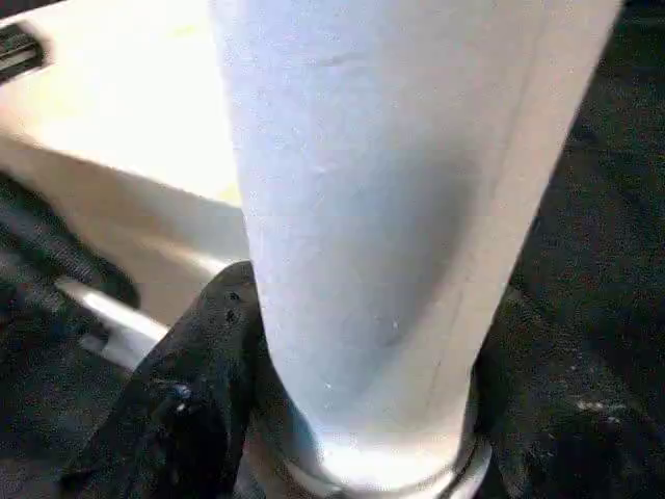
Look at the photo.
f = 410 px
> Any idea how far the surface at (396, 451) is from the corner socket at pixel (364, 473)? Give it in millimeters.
~8 mm
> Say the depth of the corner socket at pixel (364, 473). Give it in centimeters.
~7.7 cm
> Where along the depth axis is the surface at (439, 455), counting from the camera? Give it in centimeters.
~7.7 cm
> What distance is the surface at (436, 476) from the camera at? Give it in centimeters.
~7.8 cm
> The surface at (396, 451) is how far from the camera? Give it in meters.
~0.076 m
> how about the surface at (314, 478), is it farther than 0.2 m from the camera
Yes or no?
no
